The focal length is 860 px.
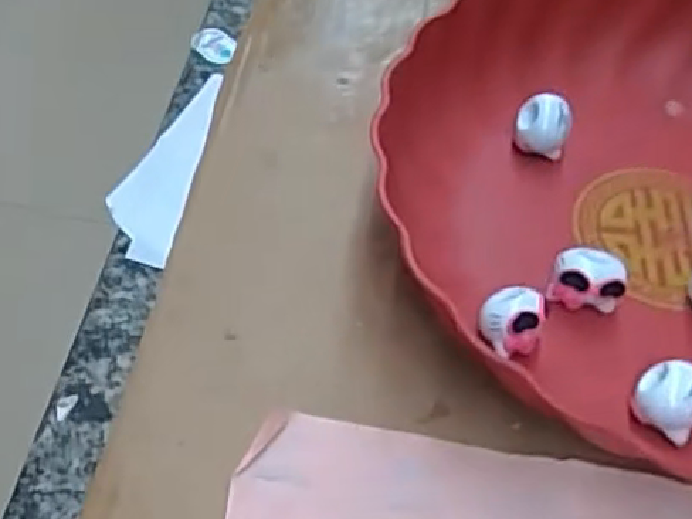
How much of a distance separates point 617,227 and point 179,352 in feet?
0.625

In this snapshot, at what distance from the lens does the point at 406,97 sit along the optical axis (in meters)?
0.374

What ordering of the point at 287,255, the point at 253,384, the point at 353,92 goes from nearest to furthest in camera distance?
the point at 253,384
the point at 287,255
the point at 353,92

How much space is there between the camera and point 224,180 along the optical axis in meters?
0.379

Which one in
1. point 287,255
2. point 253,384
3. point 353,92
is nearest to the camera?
point 253,384

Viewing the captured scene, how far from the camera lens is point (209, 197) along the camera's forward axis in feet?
1.227

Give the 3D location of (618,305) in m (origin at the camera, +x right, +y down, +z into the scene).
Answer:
(0.102, 0.018, 0.360)

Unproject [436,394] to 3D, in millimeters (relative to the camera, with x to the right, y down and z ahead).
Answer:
(31, 51, 334)

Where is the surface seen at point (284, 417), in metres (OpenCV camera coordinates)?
(-0.024, 0.058, 0.315)

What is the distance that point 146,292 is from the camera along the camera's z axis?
0.350m

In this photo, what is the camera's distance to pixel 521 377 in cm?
28.8

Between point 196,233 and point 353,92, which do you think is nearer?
point 196,233

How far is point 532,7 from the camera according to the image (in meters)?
0.411

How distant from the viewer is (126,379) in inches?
12.80

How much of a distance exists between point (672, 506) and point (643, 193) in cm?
13.8

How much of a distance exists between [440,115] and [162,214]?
128 mm

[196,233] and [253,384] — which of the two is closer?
[253,384]

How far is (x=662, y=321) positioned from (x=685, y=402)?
0.050 metres

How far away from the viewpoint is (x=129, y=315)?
34.2cm

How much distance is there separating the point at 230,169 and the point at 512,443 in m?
0.163

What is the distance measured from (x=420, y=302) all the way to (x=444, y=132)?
81 mm

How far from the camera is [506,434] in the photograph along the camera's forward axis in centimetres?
32.5
